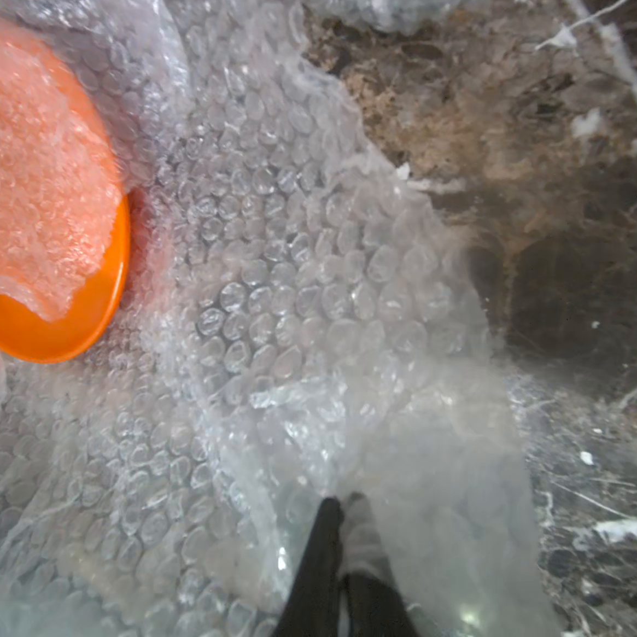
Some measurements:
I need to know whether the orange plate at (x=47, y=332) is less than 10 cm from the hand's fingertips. No.
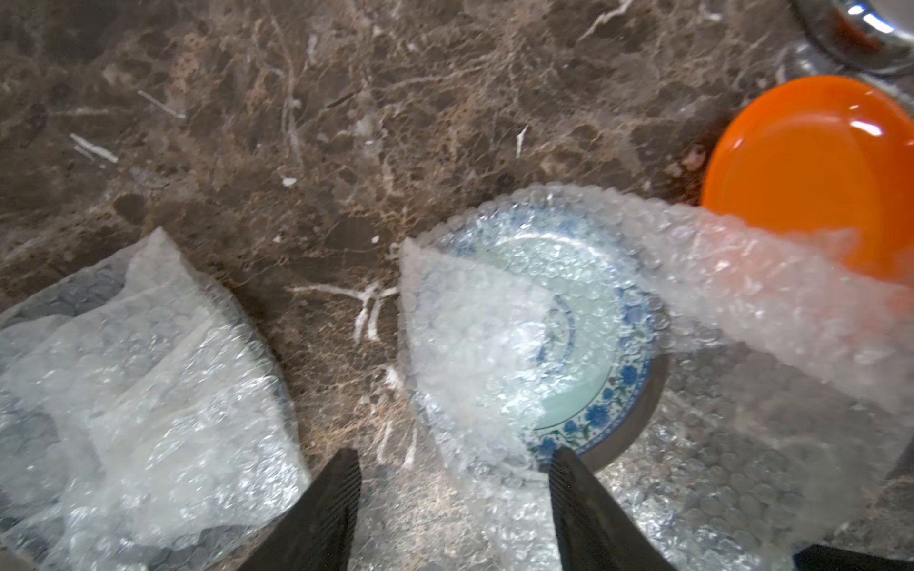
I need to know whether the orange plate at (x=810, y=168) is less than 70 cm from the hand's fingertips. Yes.
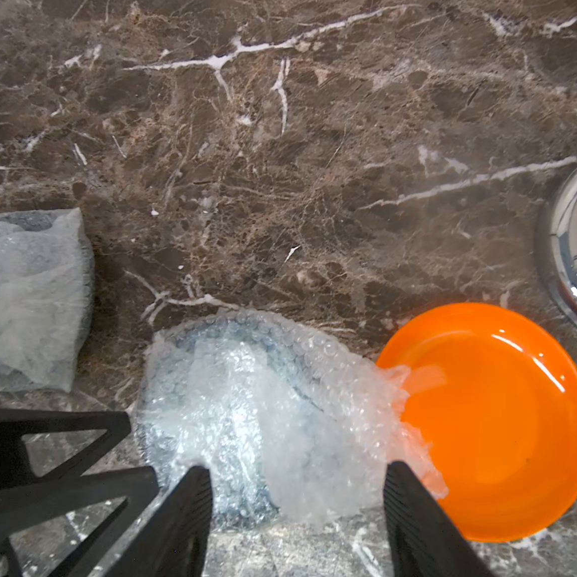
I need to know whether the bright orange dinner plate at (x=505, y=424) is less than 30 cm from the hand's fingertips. Yes.
